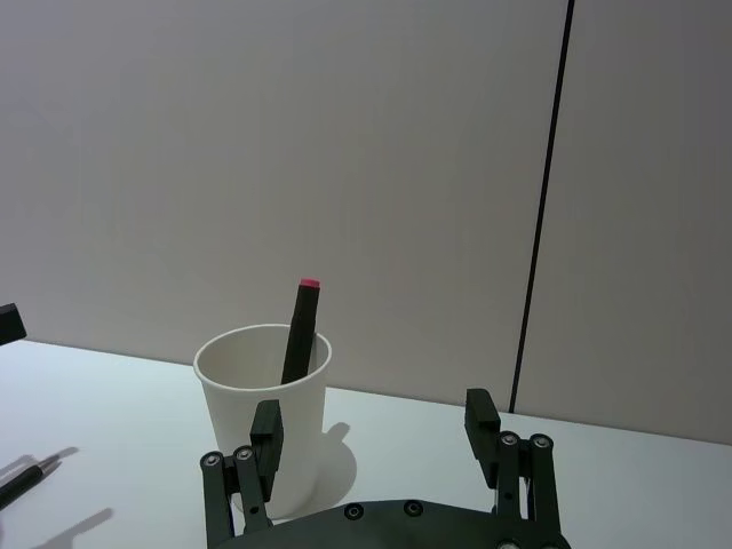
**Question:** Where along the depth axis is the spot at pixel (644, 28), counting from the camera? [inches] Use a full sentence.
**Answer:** The camera is separated from the spot at pixel (644, 28) by 11.3 inches.

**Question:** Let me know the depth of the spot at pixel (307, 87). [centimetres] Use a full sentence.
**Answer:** The distance between the lens and the spot at pixel (307, 87) is 35.3 centimetres.

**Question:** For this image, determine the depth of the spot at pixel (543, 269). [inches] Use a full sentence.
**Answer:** The depth of the spot at pixel (543, 269) is 14.1 inches.

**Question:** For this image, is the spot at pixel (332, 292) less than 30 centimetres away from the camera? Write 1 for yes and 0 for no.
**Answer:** 0

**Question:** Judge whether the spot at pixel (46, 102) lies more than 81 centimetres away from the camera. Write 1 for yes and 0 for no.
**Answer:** 0

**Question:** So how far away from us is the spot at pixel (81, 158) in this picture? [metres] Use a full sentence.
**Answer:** The distance between the lens and the spot at pixel (81, 158) is 0.428 metres.

